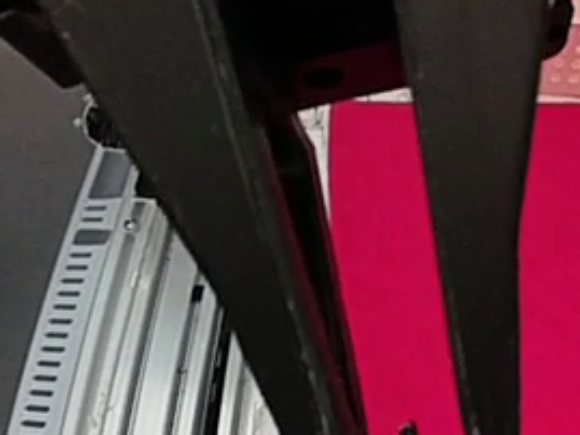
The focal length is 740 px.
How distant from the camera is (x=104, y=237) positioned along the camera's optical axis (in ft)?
1.771

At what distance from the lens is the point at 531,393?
41.0 cm

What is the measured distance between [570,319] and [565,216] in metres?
0.084

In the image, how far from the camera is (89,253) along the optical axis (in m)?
0.533

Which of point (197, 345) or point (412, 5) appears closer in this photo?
point (412, 5)

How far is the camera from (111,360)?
0.474 m

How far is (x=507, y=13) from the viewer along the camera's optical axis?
7.2 centimetres

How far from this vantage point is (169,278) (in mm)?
510

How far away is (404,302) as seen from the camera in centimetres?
45.8

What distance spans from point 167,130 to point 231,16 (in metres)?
0.020

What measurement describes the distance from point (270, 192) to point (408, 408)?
359mm

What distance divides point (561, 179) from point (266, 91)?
1.478 ft

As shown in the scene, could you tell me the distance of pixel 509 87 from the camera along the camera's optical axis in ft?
0.239

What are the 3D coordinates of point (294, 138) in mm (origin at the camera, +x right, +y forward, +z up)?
(1, 118, 13)

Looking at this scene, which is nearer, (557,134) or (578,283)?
(578,283)

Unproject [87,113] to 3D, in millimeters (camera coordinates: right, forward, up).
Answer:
(-177, 626, 92)

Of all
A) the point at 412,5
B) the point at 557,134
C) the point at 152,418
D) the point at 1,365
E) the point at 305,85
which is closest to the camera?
the point at 412,5

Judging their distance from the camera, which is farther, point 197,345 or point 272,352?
point 197,345

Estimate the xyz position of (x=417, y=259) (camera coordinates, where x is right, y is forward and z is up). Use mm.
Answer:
(83, 477, -27)

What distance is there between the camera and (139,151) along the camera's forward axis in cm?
8.0

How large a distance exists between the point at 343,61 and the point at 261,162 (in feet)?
0.168

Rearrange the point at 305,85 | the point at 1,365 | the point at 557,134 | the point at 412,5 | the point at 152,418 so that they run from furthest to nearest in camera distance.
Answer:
the point at 557,134 > the point at 1,365 > the point at 152,418 > the point at 305,85 > the point at 412,5
